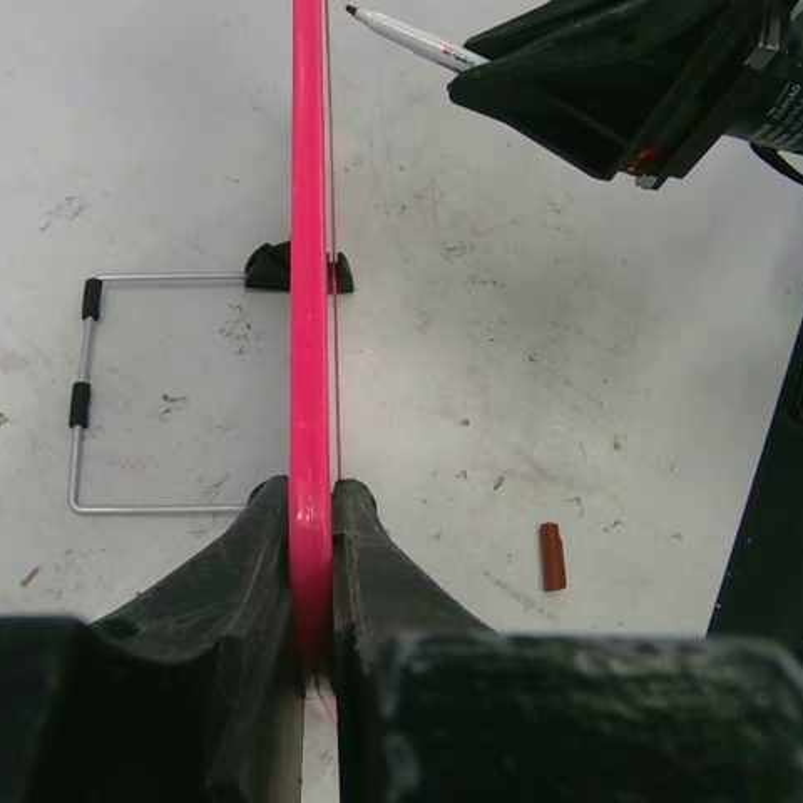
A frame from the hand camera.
Say whether the marker near (422, 42) is less than 10 cm from the pincer tips.

no

